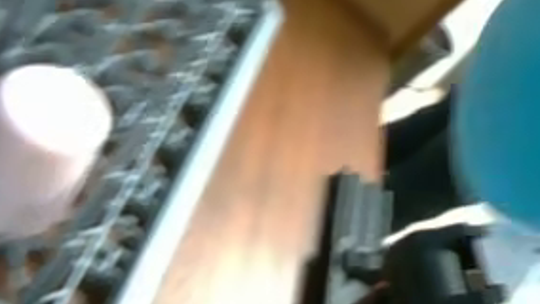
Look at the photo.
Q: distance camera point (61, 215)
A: Somewhere near 40.3 cm.
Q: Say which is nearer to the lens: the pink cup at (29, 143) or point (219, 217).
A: I'd say the pink cup at (29, 143).
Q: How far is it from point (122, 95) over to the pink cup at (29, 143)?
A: 17.2 cm or so.
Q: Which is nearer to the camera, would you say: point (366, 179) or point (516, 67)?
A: It looks like point (516, 67) is nearer.
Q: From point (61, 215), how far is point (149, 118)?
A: Close to 13.0 cm.
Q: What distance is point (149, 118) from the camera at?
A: The camera is 51.2 cm from point (149, 118).
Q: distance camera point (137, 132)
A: It's roughly 49.5 cm from the lens.
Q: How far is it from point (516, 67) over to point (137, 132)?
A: It's about 37.2 cm.
